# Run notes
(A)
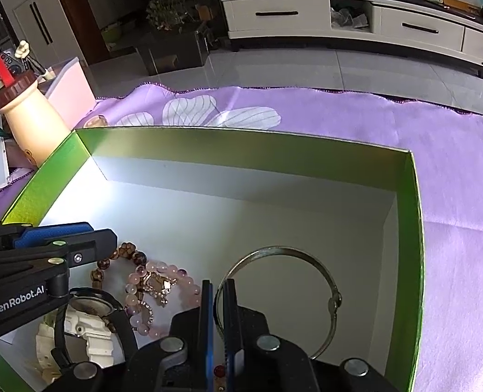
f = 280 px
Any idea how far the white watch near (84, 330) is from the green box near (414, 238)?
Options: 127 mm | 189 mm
189 mm
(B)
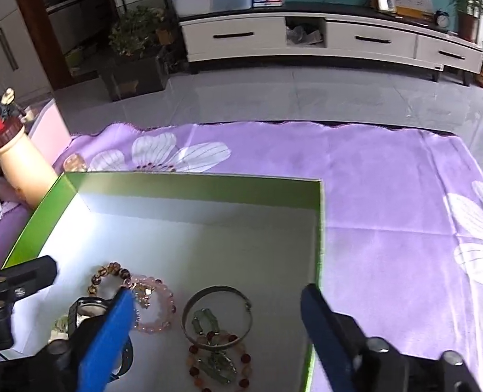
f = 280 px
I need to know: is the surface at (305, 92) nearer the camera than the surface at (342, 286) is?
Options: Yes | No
No
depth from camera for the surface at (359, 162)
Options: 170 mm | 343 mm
343 mm
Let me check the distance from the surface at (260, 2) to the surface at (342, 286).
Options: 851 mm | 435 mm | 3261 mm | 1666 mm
1666 mm
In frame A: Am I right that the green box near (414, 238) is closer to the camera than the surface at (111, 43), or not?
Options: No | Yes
Yes
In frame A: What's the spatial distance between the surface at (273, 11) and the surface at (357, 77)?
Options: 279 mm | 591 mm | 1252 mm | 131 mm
591 mm
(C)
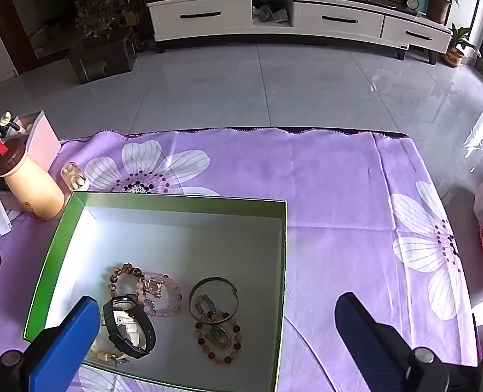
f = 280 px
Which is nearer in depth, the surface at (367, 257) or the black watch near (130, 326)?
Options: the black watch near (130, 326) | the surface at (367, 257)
the black watch near (130, 326)
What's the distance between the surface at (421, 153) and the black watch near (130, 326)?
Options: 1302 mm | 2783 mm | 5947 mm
1302 mm
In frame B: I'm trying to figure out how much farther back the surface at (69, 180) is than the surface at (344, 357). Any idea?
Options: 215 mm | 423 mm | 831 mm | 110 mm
215 mm
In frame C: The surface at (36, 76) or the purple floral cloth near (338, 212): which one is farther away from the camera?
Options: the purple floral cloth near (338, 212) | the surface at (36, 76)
the surface at (36, 76)
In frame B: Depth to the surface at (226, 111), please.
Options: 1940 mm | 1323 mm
1323 mm
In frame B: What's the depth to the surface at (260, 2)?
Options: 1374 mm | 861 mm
1374 mm
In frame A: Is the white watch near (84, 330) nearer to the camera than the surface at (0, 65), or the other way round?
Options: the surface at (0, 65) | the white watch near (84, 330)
the white watch near (84, 330)
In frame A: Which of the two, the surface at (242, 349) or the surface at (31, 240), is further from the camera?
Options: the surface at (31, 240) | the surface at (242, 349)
the surface at (31, 240)
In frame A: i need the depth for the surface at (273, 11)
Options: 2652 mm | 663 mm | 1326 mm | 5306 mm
1326 mm
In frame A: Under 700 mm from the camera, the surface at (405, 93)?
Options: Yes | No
No
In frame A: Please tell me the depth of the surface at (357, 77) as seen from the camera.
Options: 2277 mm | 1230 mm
1230 mm
